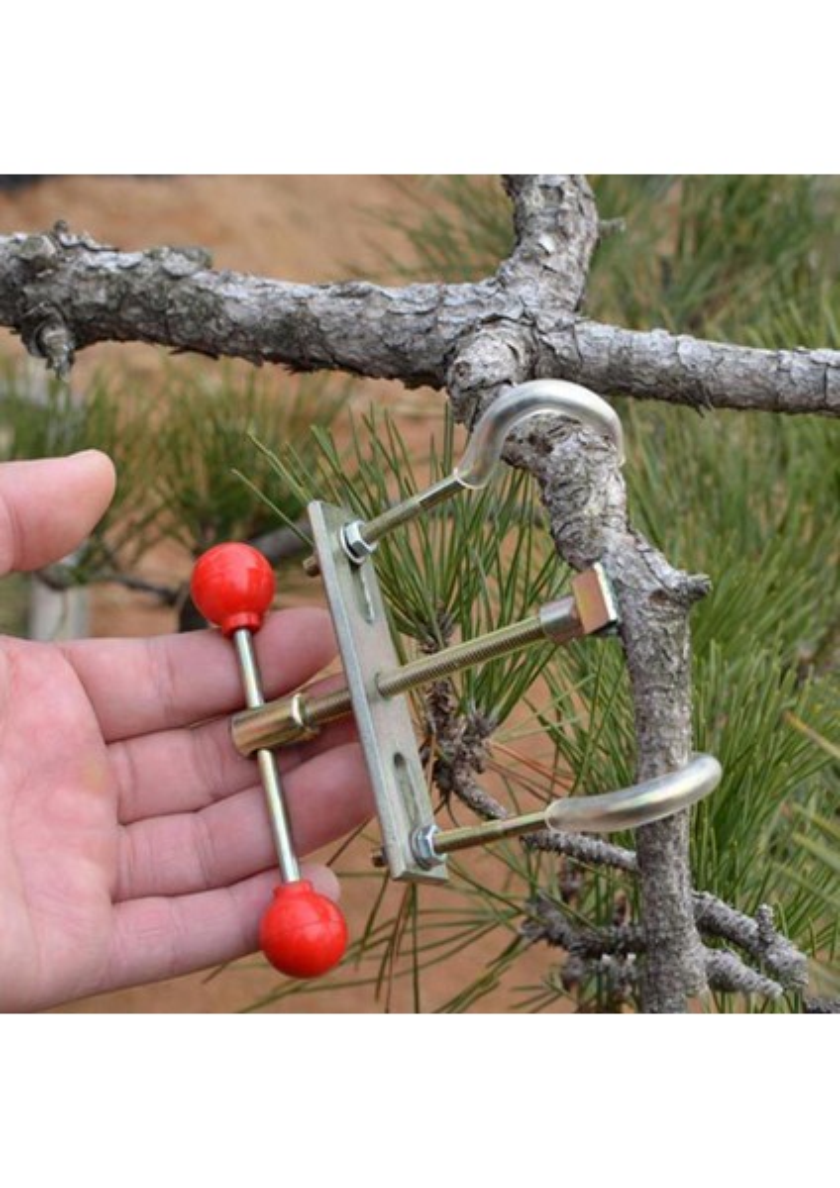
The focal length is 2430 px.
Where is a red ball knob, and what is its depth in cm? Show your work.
Location: (302, 931)
Opposite edges: (292, 884), (314, 977)
Span in pixels = √((314 − 292)² + (977 − 884)²) = 96 px
Real span ≈ 2.7 cm
Distance = focal length × real span ÷ span in pixels = 2430 × 2.7 ÷ 96 = 68.3 cm
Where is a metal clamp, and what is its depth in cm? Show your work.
Location: (583, 810)
Opposite edges: (413, 850), (722, 775)
Span in pixels = √((722 − 413)² + (850 − 775)²) = 318 px
Real span ≈ 7.7 cm
Distance = focal length × real span ÷ span in pixels = 2430 × 7.7 ÷ 318 = 58.8 cm
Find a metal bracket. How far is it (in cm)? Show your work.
Location: (369, 703)
Opposite edges: (325, 505), (420, 882)
Span in pixels = √((420 − 325)² + (882 − 505)²) = 389 px
Real span ≈ 11.0 cm
Distance = focal length × real span ÷ span in pixels = 2430 × 11.0 ÷ 389 = 68.7 cm
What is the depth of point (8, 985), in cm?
71.1
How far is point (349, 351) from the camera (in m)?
0.721
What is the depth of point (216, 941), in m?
0.729
